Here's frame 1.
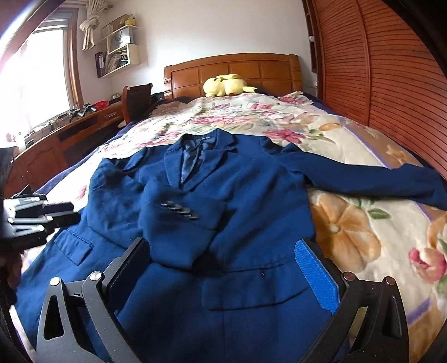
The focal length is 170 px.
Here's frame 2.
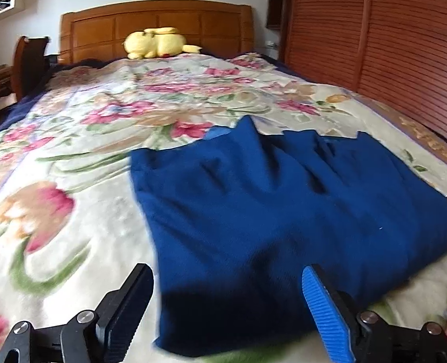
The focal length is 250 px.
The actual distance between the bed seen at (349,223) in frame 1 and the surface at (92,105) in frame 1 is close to seventy-seven inches.
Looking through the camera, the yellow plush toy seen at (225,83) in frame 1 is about forty-nine inches away.
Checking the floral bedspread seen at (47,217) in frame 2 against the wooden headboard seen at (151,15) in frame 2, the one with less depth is the floral bedspread.
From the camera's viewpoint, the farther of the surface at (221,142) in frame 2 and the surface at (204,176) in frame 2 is the surface at (221,142) in frame 2.
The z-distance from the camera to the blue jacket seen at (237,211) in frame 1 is ten inches.
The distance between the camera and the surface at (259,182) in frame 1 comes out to twelve inches.
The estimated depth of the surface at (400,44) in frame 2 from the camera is twenty-six inches.
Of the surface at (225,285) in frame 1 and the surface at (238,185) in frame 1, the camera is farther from the surface at (238,185) in frame 1.
